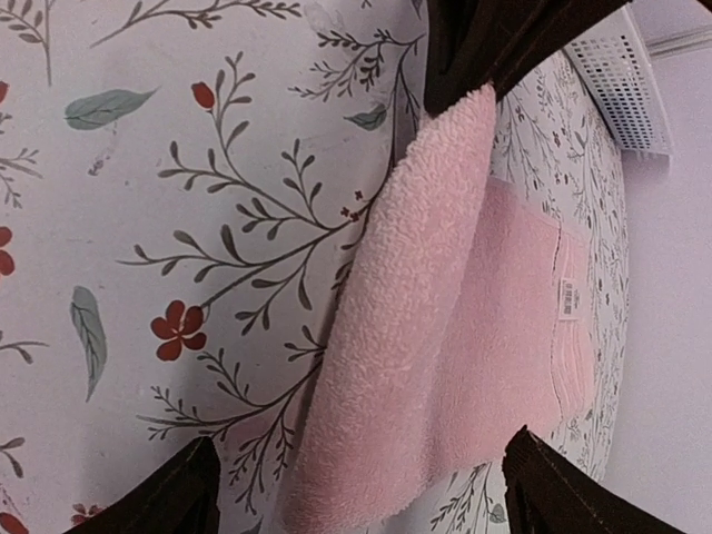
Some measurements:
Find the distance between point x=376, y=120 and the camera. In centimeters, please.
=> 16.3 centimeters
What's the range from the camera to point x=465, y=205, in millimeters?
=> 103 millimeters
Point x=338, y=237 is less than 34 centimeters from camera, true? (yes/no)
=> Yes
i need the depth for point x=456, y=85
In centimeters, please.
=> 10.5 centimeters
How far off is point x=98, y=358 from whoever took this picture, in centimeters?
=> 8.8 centimeters
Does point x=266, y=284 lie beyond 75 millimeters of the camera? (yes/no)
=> Yes
